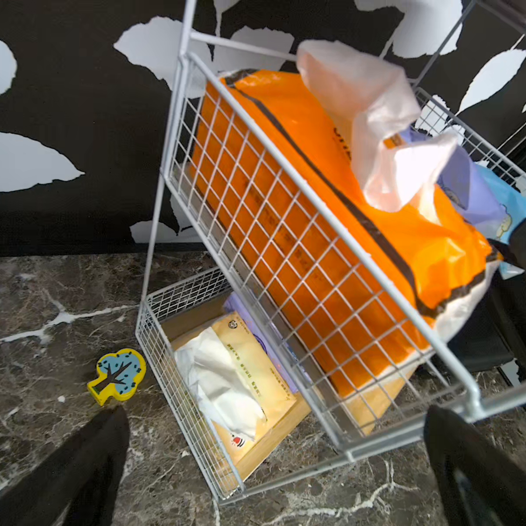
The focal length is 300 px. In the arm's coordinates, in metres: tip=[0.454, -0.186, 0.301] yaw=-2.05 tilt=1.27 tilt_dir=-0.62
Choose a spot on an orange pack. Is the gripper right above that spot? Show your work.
Orange pack: pixel (317, 282)
Going straight down, the gripper lands at: (161, 514)
Gap right in the picture ≈ 0.024 m
Gap up in the picture ≈ 0.067 m
Picture right, in the arm's axes = (cos(yaw), sin(yaw)) = (cos(-2.05), sin(-2.05)) = (-0.461, -0.887)
Picture up, in the arm's axes = (-sin(yaw), cos(yaw)) = (0.887, -0.461)
Move = gap right · picture right + gap up · picture up = 0.024 · (-0.461, -0.887) + 0.067 · (0.887, -0.461) = (0.048, -0.052) m
New position = tip + move = (0.454, -0.186) + (0.048, -0.052) = (0.502, -0.238) m
Length of the move = √(0.048² + (-0.052)²) = 0.071 m
Lined up (within 0.02 m)? 0.071 ≥ 0.02, so no
